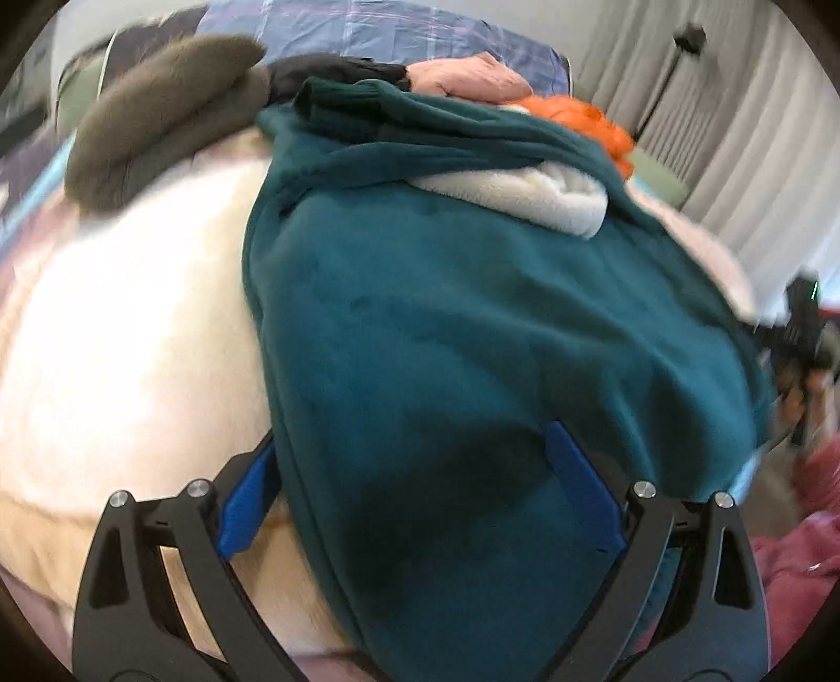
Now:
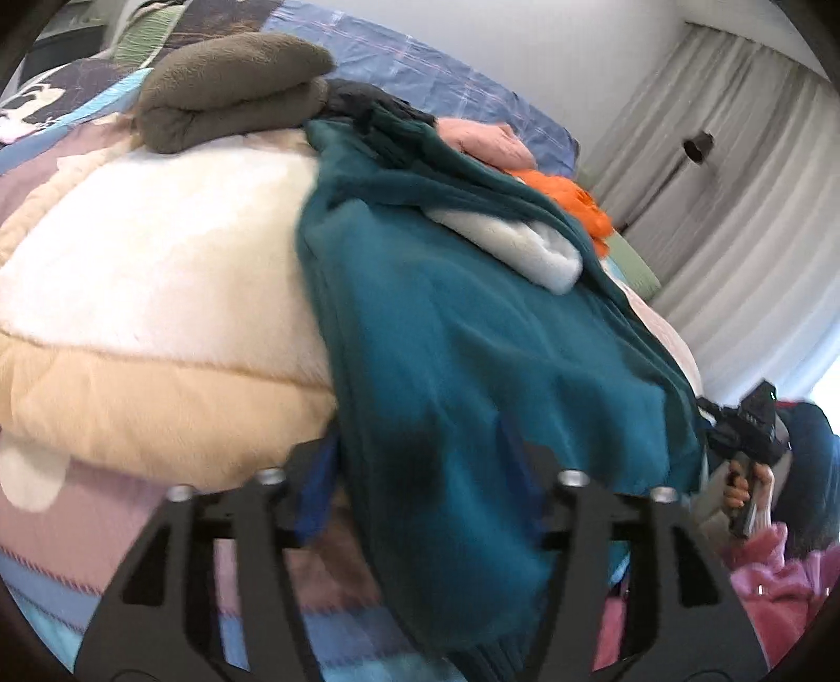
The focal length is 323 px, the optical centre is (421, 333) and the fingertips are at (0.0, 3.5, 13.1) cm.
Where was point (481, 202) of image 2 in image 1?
[471, 156]
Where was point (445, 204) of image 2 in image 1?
[428, 168]
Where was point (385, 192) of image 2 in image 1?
[346, 174]
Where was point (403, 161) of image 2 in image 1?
[364, 132]
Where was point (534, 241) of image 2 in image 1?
[547, 186]
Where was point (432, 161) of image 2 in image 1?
[400, 121]
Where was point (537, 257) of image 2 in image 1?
[554, 204]
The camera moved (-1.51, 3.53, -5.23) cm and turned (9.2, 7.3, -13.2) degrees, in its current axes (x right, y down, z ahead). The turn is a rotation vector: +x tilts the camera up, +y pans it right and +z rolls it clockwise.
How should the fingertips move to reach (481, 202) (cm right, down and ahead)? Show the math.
Match in image 1: (471, 156)
Lens distortion: too large to triangulate
Estimated depth ≈ 27.8 cm
Right of the camera ≈ 5.6 cm
Down from the camera ≈ -12.1 cm
From the fingertips = (right, down, depth) − fingertips = (5.6, -12.1, 27.8) − (0.0, 3.5, 13.1) = (5.6, -15.6, 14.7) cm
Is that point where the fingertips would close? no
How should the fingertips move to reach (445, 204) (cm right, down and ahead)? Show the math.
Match in image 1: (428, 168)
Lens distortion: too large to triangulate
Estimated depth ≈ 27.1 cm
Right of the camera ≈ 2.2 cm
Down from the camera ≈ -11.6 cm
From the fingertips = (right, down, depth) − fingertips = (2.2, -11.6, 27.1) − (0.0, 3.5, 13.1) = (2.2, -15.1, 14.0) cm
Is that point where the fingertips would close? no
